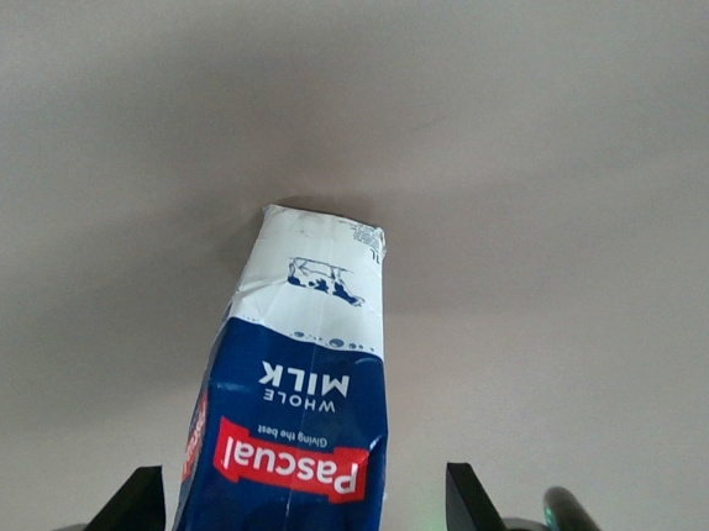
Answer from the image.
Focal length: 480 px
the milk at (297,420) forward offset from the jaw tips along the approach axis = 1.3 cm.
